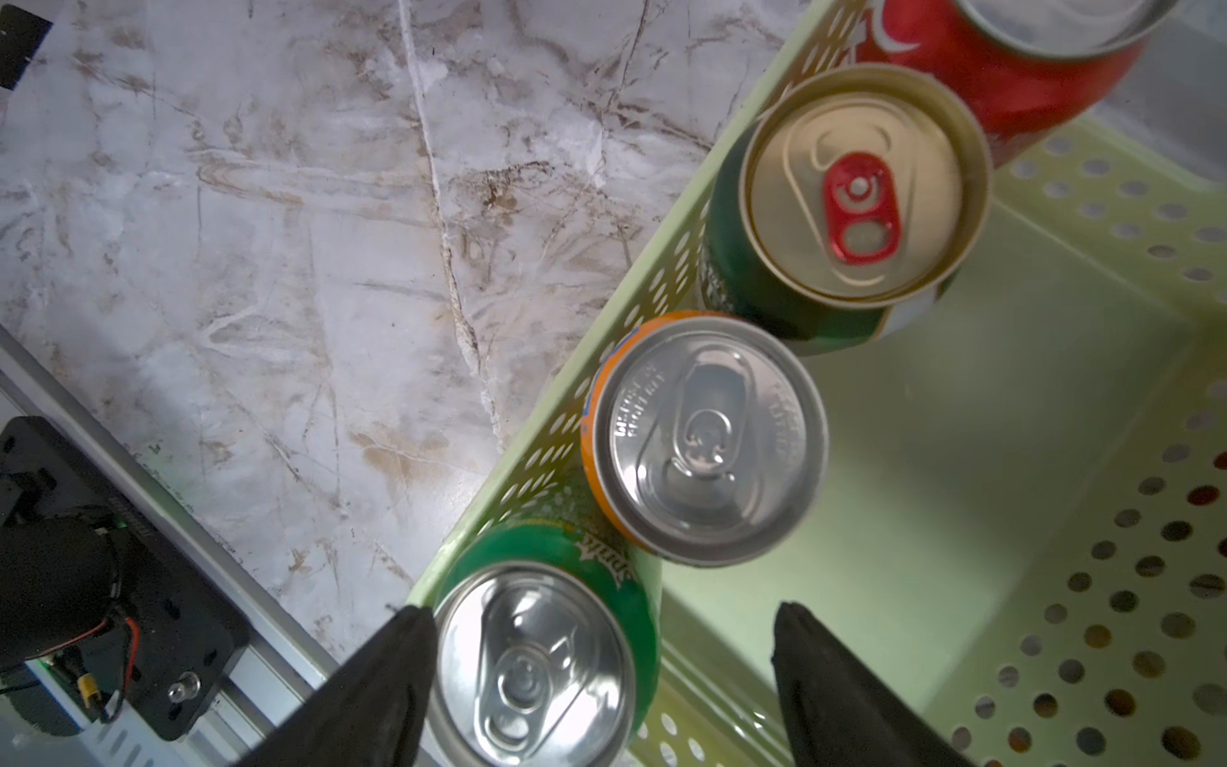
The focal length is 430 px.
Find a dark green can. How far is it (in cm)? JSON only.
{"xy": [547, 613], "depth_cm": 10.6}
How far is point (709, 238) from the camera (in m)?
0.12
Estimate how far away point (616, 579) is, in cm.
11.1
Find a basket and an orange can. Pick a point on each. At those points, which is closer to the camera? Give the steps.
Basket: pixel (1007, 552), depth ~ 19.1 cm
Orange can: pixel (705, 419), depth ~ 10.2 cm
Compare the depths: 10.2 < 19.1
Answer: orange can
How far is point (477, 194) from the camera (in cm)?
24.0
